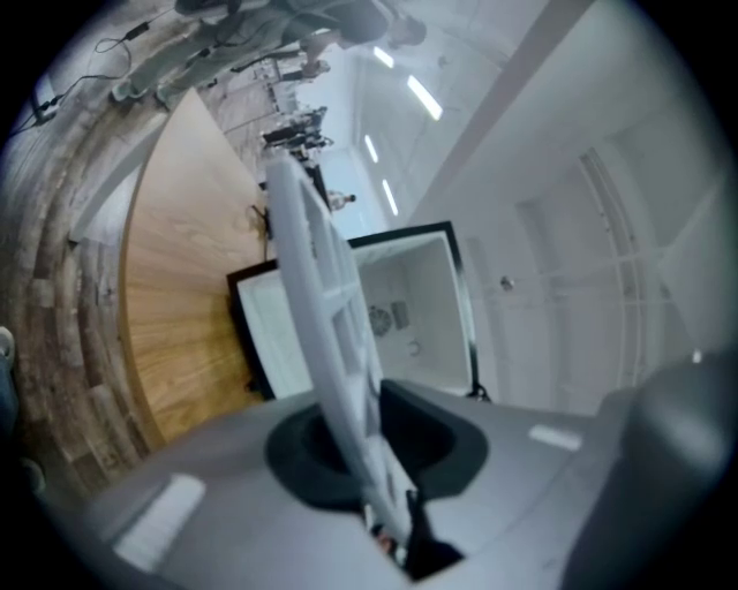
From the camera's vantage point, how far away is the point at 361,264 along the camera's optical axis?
460mm

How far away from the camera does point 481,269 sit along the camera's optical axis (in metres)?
2.205

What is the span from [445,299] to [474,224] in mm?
2304

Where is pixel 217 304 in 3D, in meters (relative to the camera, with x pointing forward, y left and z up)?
(0.272, 0.300, -0.021)

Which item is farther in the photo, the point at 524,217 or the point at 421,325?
the point at 524,217

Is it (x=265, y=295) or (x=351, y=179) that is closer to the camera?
(x=265, y=295)

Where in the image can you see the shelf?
(330, 310)

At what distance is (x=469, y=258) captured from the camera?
2352 mm

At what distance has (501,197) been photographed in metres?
1.546

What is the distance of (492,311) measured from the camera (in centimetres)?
218.5

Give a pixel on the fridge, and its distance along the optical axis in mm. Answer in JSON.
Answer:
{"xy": [414, 310], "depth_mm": 533}

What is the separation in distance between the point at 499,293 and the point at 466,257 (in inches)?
28.68

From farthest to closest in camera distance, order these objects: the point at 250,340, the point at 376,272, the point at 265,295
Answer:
the point at 376,272
the point at 265,295
the point at 250,340

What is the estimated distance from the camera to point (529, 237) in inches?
56.38

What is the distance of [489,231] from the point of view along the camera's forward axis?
188.4cm

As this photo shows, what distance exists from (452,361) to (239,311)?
19.18 inches

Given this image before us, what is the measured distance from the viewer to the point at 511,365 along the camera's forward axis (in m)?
2.000

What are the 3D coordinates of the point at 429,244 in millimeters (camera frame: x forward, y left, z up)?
(374, -131, 111)

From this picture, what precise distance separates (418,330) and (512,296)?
208.0 centimetres
